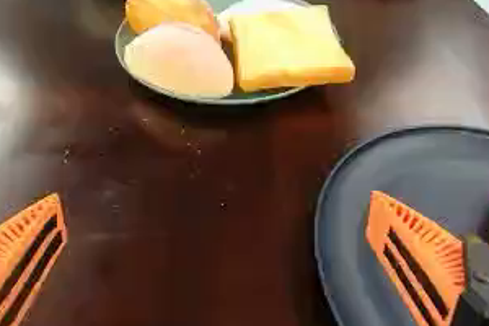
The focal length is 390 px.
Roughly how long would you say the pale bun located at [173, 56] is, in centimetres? 10.2 cm
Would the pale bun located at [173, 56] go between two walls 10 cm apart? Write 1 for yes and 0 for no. 1
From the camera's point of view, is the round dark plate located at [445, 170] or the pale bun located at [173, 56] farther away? The pale bun
